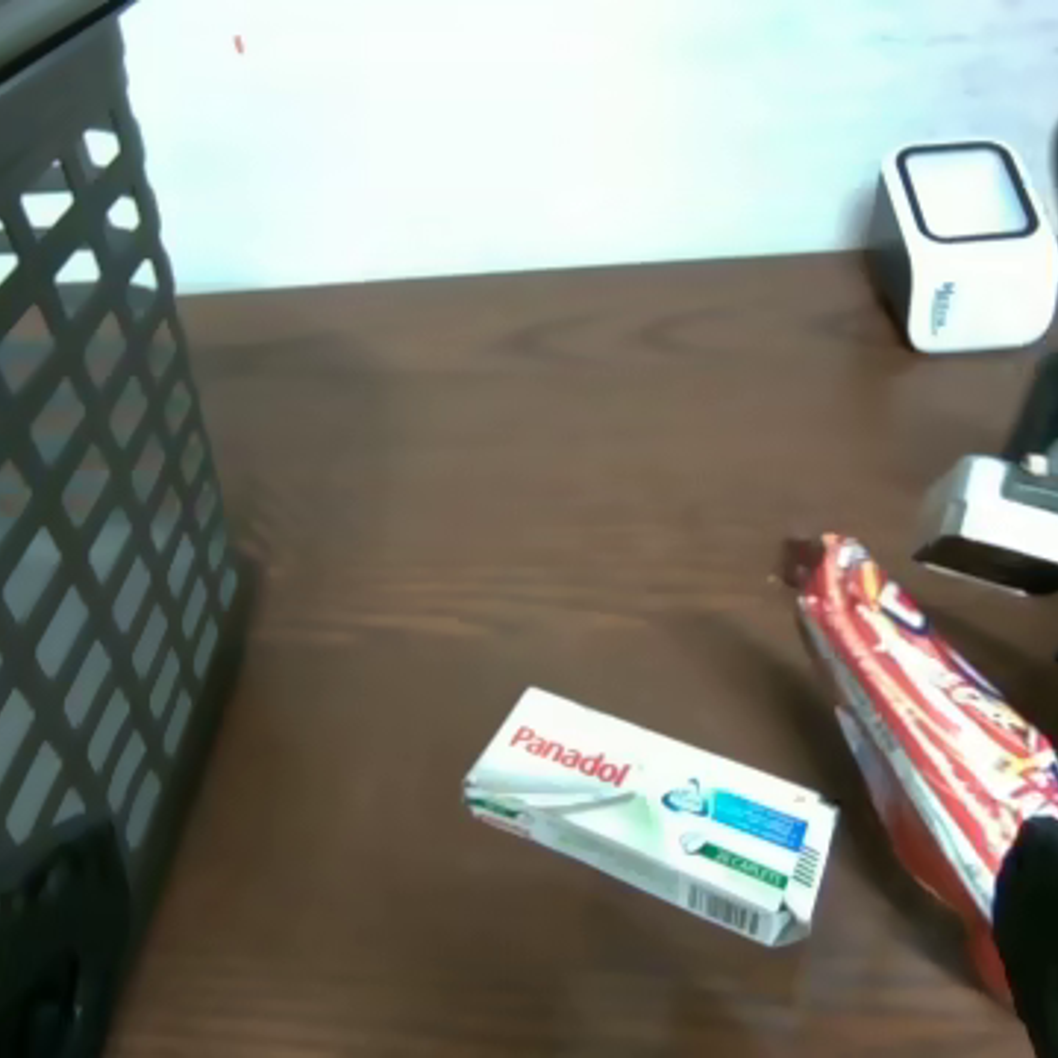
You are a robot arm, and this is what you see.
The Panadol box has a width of 54 mm.
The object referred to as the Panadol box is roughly 129 mm long.
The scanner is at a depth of 550 mm.
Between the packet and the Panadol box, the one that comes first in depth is the packet.
